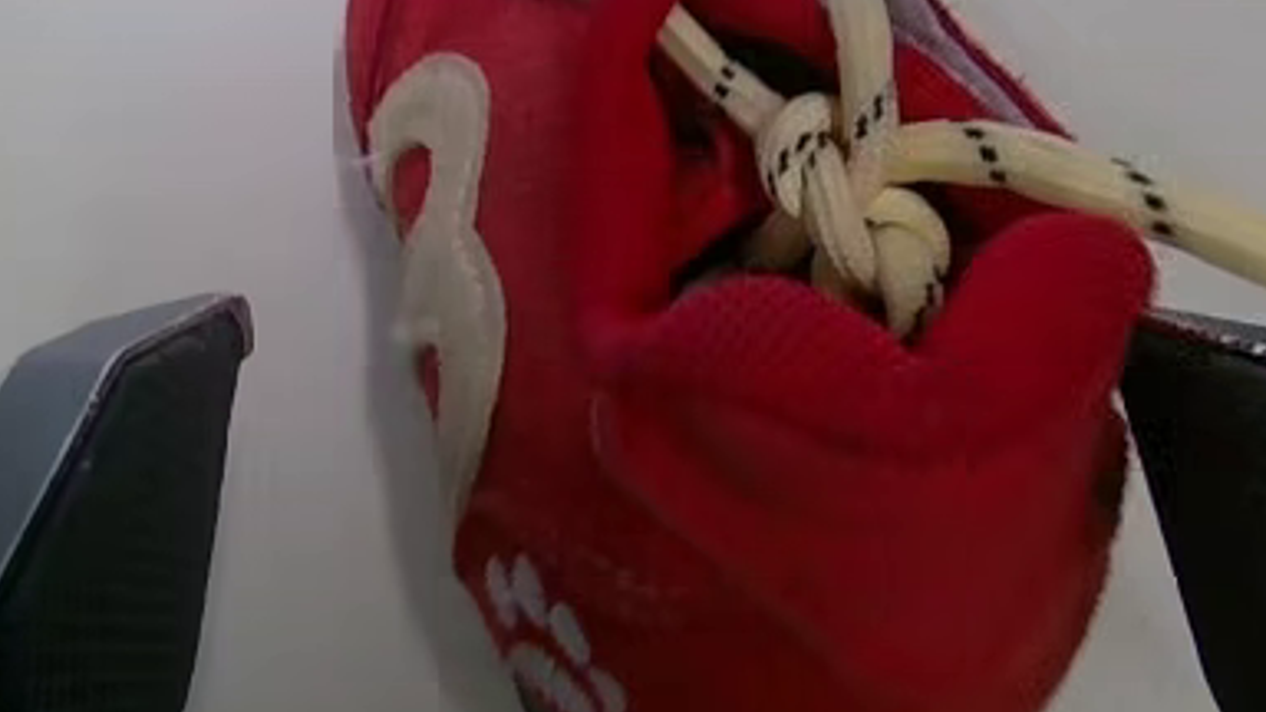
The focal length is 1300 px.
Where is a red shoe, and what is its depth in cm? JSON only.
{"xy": [783, 545], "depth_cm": 7.9}
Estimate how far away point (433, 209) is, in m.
0.111
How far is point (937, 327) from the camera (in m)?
0.084
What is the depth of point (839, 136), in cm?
9.7
